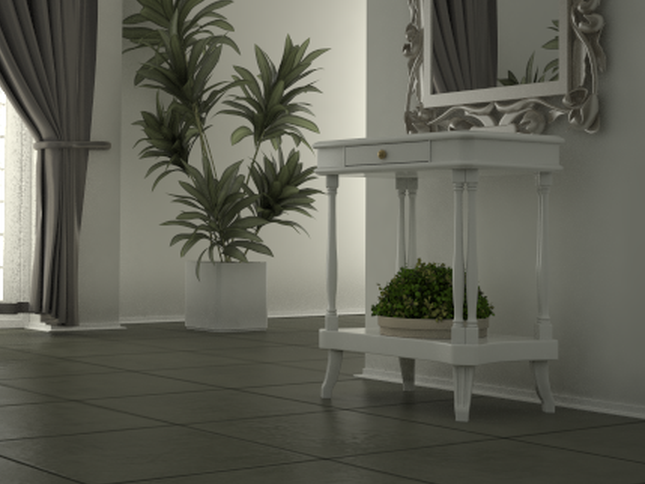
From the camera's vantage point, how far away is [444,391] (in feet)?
14.5

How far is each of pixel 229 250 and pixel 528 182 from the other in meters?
2.75

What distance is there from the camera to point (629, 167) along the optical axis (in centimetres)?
393

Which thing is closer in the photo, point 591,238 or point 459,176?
point 459,176

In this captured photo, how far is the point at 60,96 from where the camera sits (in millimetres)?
6382

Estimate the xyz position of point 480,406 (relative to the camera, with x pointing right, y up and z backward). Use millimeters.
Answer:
(468, -491, -4061)

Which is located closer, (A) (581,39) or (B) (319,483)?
(B) (319,483)

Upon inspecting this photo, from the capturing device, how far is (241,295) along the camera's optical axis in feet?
22.4

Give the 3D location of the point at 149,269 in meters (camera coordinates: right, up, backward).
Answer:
(-0.97, -0.16, -7.40)

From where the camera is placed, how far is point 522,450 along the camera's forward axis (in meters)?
3.27

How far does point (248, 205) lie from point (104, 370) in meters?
1.95

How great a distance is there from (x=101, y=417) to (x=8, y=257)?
115 inches

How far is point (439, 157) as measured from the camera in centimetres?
378

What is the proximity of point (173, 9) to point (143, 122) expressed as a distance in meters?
0.62

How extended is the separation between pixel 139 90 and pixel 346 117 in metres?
1.52

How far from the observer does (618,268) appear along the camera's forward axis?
3.96 metres

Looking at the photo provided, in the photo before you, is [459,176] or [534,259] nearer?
[459,176]

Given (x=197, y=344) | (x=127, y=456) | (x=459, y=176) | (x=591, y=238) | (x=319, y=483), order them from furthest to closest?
(x=197, y=344) > (x=591, y=238) > (x=459, y=176) > (x=127, y=456) > (x=319, y=483)

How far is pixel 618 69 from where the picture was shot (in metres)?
3.95

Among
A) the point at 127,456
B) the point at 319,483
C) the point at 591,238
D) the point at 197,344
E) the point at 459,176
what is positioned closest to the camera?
the point at 319,483

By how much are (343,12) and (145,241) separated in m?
2.03

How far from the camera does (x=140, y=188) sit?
289 inches

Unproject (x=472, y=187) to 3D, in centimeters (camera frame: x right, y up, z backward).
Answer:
(42, 15, -374)
